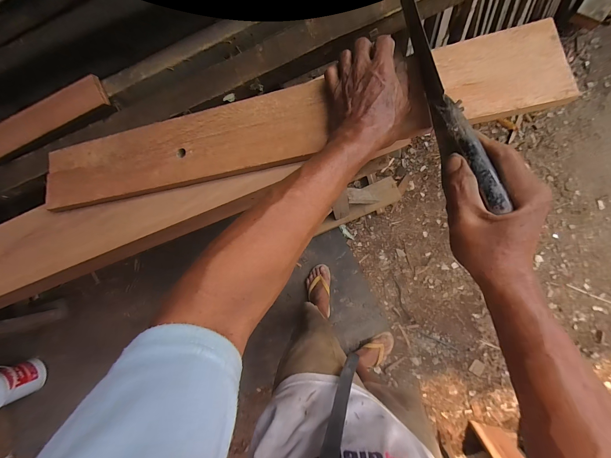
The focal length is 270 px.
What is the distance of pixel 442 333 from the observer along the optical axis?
109.7 centimetres

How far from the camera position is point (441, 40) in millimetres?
1094

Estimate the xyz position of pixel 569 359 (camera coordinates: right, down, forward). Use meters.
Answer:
(0.211, 0.105, 0.212)

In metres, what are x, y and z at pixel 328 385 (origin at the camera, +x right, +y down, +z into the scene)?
(0.042, 0.293, 0.498)

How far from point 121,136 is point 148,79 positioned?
0.394 ft

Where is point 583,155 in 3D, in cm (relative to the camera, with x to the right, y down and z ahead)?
(112.4, -29.8, 107.9)

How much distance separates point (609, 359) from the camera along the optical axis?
3.213ft

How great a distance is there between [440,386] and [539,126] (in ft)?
3.768

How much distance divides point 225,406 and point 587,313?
1.434 meters

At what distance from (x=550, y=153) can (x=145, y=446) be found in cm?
152.3

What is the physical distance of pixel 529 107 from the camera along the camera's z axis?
30.6 cm

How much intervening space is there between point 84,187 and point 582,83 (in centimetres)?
175.4

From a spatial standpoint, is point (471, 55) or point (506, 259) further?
point (471, 55)

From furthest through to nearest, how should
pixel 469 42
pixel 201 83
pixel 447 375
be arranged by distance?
1. pixel 447 375
2. pixel 201 83
3. pixel 469 42

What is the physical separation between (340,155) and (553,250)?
125.6 cm

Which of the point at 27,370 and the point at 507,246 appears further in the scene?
the point at 27,370

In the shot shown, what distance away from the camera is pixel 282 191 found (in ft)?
0.798

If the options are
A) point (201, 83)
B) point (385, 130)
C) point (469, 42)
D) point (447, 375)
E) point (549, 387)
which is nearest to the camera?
point (549, 387)

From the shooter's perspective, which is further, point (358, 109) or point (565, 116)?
point (565, 116)

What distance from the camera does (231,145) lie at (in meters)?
0.374

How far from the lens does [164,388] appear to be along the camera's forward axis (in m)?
0.136

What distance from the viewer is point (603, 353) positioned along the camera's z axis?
98.9 centimetres

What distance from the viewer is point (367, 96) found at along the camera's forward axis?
0.295 m
